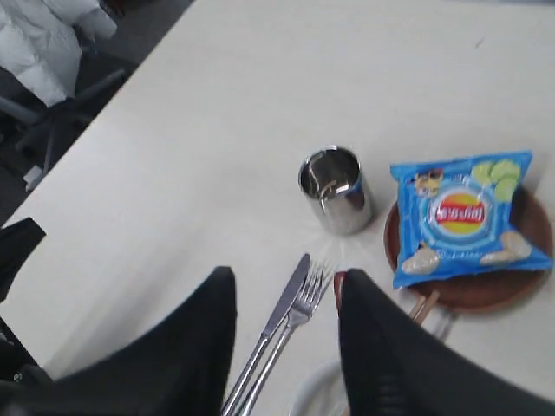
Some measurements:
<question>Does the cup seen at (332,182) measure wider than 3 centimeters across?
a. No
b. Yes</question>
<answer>b</answer>
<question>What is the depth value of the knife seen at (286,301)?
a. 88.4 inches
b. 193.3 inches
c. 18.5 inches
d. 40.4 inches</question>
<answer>c</answer>
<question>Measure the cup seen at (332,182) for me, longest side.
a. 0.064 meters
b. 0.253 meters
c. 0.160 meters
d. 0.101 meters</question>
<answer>d</answer>
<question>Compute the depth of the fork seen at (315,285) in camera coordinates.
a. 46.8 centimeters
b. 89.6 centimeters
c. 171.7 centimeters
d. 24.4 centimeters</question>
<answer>a</answer>
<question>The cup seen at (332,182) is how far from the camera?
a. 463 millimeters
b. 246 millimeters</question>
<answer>a</answer>
